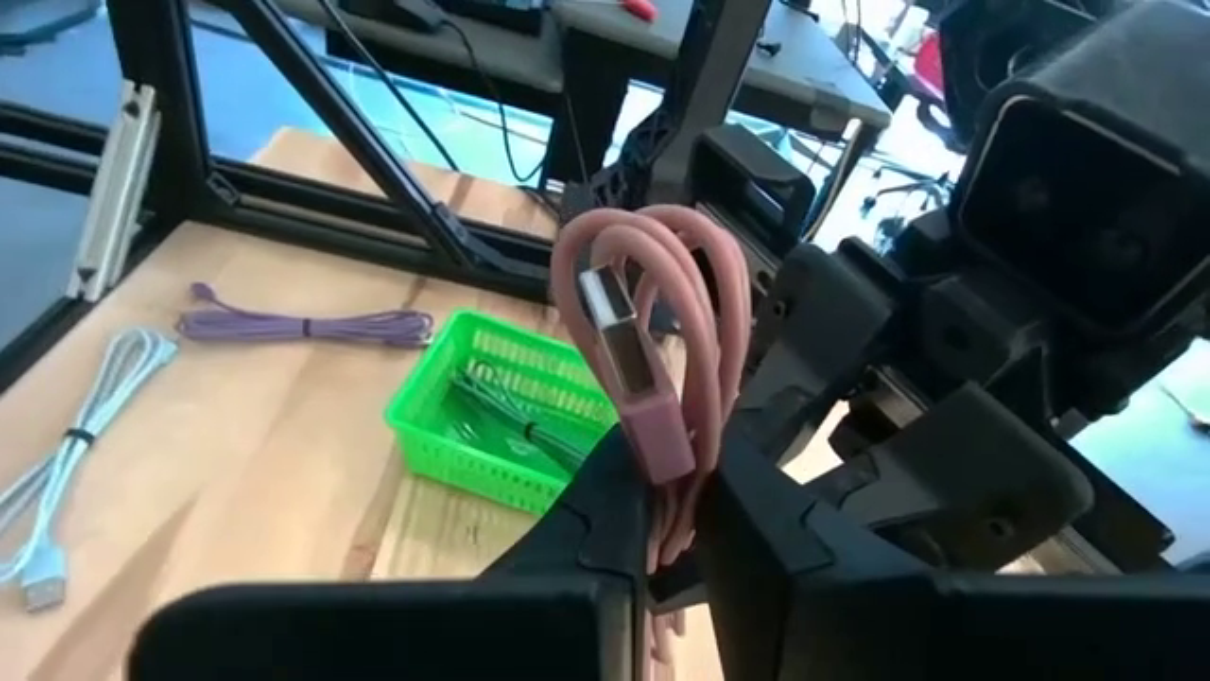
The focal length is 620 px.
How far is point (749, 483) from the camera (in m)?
0.079
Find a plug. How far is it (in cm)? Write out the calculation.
Location: (44, 576)
Endpoints: (43, 543), (43, 610)
Size in the image = 610 - 543 = 67 px
Actual size ~ 3.1 cm
Distance from the camera = focal length * actual size / size in the image = 620 * 3.1 / 67 = 28.7 cm
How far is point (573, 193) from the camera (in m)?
0.658
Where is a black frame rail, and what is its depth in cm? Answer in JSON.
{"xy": [220, 192], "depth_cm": 48.7}
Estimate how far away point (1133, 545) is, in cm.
12.7
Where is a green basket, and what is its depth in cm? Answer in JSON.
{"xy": [467, 451], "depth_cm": 35.1}
